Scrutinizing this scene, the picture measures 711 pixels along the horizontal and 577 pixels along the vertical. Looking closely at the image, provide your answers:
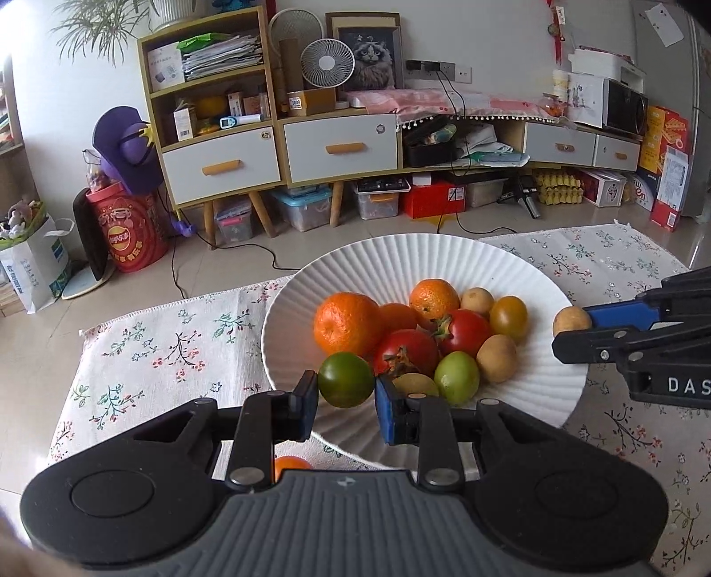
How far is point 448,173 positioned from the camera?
3.564ft

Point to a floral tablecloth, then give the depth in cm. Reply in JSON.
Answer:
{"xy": [178, 345], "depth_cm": 25.5}

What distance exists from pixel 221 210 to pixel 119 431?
38.62 inches

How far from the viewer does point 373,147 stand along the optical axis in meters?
0.96

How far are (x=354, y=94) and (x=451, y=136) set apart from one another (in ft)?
1.15

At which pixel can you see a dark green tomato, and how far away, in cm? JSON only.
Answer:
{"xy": [346, 378], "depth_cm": 14.0}

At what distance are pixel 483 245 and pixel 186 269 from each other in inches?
38.64

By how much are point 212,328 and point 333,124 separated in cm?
84.2

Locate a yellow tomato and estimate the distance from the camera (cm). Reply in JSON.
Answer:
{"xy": [509, 318], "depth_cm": 18.8}

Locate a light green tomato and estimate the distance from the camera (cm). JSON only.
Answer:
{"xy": [456, 376], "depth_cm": 16.3}

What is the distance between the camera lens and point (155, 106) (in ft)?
2.44

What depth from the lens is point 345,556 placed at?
40 millimetres

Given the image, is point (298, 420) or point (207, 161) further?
point (207, 161)

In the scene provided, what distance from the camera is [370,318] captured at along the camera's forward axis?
7.32 inches

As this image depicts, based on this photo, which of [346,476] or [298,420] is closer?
[346,476]

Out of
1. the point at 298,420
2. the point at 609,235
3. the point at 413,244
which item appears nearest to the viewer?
the point at 298,420

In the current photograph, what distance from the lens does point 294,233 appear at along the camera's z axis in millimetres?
1124

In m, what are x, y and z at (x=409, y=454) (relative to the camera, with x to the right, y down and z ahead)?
(0.028, 0.067, 0.134)

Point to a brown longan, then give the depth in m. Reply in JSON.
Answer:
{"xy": [571, 320], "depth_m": 0.149}

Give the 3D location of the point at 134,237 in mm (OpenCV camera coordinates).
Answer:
(-740, -232, 978)

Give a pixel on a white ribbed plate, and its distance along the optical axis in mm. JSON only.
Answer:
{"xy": [502, 267], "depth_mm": 239}

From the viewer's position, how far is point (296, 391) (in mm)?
118

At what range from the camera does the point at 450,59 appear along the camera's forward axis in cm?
103.1
